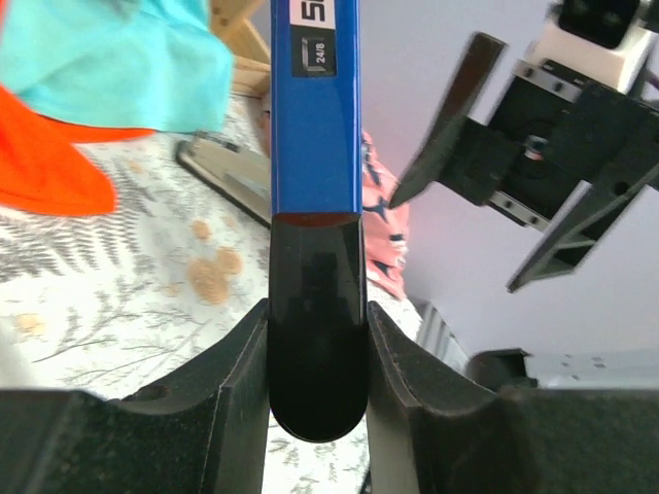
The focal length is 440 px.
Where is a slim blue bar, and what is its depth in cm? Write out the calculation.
Pixel: (314, 25)
Opposite edges: (272, 107), (358, 107)
Size in pixels = 358 - 272 = 86 px
Real size: about 2.5 cm
Depth = focal length * real size / size in pixels = 440 * 2.5 / 86 = 12.8 cm
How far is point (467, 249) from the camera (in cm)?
75.4
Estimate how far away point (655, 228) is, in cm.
64.8
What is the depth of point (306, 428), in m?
0.114
